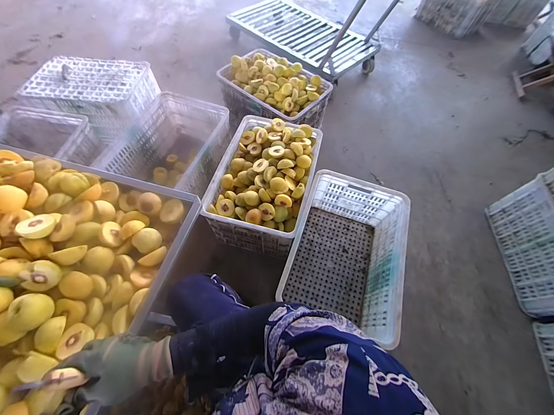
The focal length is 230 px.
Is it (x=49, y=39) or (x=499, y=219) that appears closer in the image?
(x=499, y=219)

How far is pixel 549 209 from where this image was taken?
82.3cm

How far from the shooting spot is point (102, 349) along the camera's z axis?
0.323 m

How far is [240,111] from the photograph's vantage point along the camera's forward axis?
3.964ft

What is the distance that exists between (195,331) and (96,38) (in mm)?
2303

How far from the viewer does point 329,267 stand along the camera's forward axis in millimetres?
974

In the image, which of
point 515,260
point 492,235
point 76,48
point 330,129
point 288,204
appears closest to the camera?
point 288,204

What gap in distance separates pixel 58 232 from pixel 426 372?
120.7 centimetres

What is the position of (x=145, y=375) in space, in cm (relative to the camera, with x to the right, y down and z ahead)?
(-18.3, 23.6, 32.6)

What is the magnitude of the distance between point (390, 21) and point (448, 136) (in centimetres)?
126.9

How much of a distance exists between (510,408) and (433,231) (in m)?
0.621

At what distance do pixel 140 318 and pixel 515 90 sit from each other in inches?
90.41

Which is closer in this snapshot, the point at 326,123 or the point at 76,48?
the point at 326,123

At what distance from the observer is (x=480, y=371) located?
0.802 meters

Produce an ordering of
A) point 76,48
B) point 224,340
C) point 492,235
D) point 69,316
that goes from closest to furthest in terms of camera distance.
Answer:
point 224,340, point 69,316, point 492,235, point 76,48

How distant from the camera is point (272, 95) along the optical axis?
1.102m

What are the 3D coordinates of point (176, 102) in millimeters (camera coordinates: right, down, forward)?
(-469, -496, 1094)

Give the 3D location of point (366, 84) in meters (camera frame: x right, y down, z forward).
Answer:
(0.593, -0.817, 1.542)

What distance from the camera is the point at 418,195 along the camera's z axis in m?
1.182

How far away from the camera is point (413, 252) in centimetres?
101.0

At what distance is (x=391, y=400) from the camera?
0.555 ft

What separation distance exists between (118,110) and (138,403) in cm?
114.3

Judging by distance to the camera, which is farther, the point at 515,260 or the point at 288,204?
the point at 515,260
